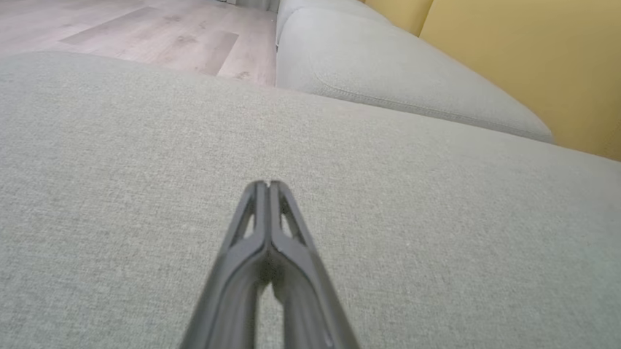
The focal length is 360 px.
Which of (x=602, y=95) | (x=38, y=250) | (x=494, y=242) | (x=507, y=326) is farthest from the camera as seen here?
(x=602, y=95)

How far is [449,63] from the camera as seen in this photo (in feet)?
3.493

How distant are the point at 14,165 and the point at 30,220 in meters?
0.059

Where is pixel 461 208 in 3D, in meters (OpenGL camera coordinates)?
(0.122, -0.027, -0.307)

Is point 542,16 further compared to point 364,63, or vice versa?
point 542,16

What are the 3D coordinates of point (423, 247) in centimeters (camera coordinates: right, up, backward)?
(7.6, -5.0, -25.6)

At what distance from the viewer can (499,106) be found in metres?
0.803

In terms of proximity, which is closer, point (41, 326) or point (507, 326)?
point (41, 326)

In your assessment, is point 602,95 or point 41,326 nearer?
point 41,326

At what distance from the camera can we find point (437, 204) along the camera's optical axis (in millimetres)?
304

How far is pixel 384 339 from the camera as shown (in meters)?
0.195

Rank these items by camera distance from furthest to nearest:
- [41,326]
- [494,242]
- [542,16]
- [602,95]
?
[542,16], [602,95], [494,242], [41,326]

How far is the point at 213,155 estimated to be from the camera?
27.8 centimetres

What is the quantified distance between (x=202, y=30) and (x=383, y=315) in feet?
7.801

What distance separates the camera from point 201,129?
309 millimetres

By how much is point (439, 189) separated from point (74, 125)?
31.2 centimetres

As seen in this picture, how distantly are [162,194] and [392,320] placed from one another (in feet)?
0.524

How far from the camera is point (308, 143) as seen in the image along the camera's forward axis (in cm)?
33.6

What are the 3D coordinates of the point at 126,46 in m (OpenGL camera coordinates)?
(-0.884, 0.617, -1.591)

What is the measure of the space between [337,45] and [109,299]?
33.36 inches

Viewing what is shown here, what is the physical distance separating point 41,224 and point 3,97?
0.188 metres

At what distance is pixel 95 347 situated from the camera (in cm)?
14.8

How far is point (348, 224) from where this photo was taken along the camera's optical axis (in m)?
0.255
